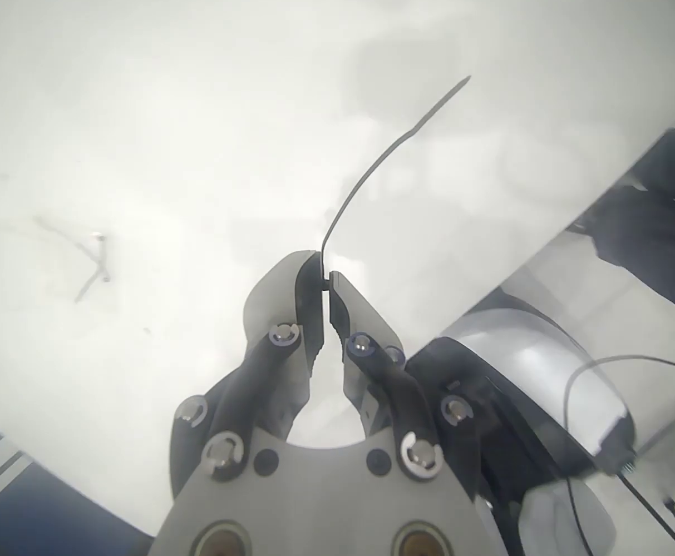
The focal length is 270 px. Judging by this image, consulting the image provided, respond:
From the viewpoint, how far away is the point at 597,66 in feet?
0.498

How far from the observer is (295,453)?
0.202ft

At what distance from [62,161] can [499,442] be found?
3.180 feet

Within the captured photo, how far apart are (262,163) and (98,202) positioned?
162 millimetres

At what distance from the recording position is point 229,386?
75 millimetres

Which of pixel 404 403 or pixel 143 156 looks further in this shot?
pixel 143 156

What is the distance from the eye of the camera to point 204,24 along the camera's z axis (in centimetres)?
16.8

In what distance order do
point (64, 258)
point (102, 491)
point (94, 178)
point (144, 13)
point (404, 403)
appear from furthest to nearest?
point (102, 491) → point (64, 258) → point (94, 178) → point (144, 13) → point (404, 403)

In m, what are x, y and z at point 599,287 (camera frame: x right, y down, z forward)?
(0.868, 0.031, 0.855)

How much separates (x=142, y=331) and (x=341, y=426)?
0.235m

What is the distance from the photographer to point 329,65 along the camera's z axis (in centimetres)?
17.1

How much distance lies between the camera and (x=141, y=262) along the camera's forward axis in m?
0.239

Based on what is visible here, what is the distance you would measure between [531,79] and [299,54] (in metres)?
0.150

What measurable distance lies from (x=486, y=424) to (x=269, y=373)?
0.843m

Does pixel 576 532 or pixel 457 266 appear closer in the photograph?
pixel 457 266

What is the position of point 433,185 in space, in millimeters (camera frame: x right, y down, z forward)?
(69, -66, 191)

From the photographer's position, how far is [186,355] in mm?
272

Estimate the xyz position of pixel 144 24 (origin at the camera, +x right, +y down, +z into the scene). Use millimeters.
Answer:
(-139, -184, 171)

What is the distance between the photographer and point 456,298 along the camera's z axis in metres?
0.219

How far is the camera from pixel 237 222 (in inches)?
8.52

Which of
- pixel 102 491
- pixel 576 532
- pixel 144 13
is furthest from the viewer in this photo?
pixel 102 491

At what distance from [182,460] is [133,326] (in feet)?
0.893

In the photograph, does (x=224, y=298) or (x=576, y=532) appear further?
(x=576, y=532)
